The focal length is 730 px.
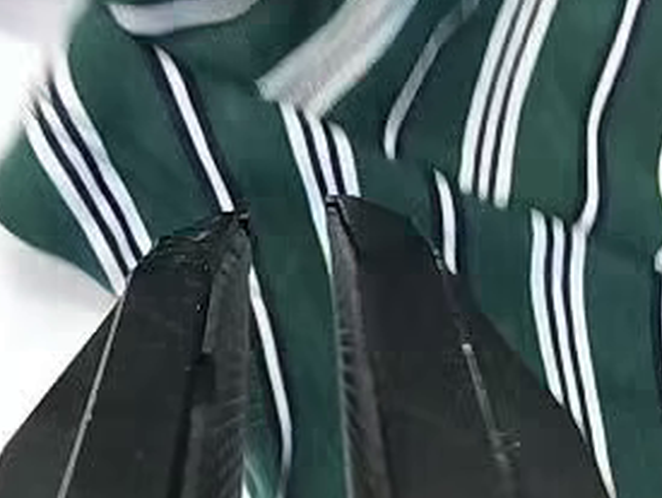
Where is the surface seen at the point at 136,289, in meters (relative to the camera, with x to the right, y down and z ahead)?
(-0.020, 0.004, 0.073)

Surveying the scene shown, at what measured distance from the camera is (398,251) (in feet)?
0.261

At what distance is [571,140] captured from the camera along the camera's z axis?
159 mm

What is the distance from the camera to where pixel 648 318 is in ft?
0.533

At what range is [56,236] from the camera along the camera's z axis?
0.409 ft

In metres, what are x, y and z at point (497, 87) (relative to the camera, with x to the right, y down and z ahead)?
(0.034, -0.034, 0.155)

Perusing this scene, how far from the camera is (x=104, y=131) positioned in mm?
124

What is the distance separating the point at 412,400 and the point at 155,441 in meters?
0.021

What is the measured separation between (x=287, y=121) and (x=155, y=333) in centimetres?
7.4

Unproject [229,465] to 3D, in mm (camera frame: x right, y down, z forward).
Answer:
(-9, 19, 66)

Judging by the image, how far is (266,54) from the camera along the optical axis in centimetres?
13.3

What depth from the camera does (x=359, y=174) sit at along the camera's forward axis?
0.139 meters

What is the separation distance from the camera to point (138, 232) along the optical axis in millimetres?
126

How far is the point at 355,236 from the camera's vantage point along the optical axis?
82mm
